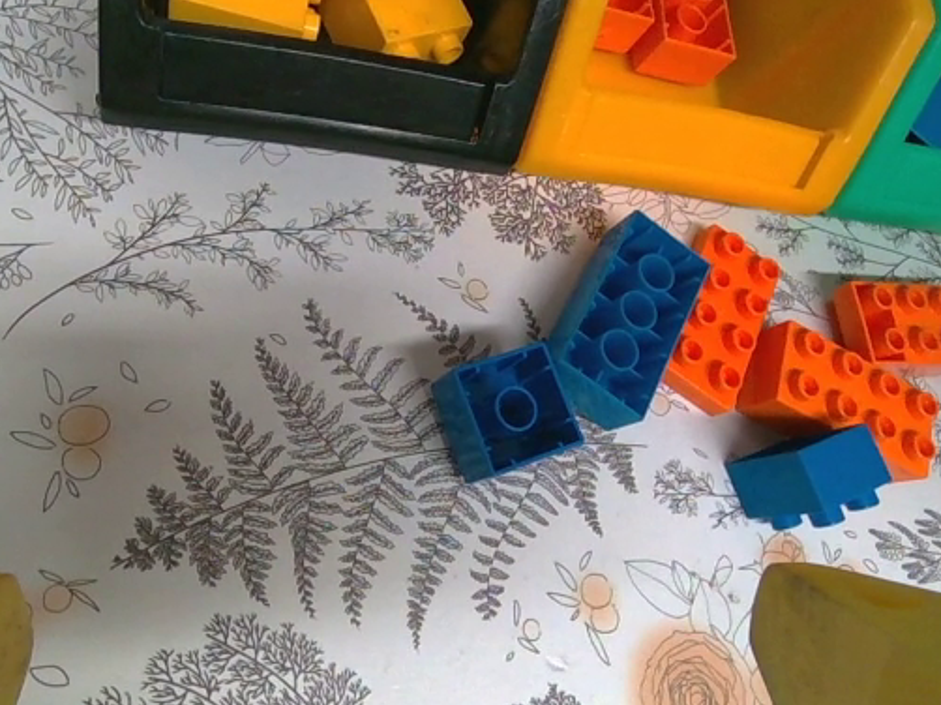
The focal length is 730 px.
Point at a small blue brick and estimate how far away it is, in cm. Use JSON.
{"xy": [505, 409], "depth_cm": 21.2}
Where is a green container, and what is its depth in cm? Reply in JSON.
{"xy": [913, 184], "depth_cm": 25.5}
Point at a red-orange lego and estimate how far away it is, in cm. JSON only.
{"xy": [713, 353], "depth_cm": 24.7}
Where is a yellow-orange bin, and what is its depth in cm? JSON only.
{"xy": [829, 4], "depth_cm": 24.8}
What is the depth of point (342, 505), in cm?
20.6
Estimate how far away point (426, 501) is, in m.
0.213
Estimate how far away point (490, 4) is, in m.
0.224
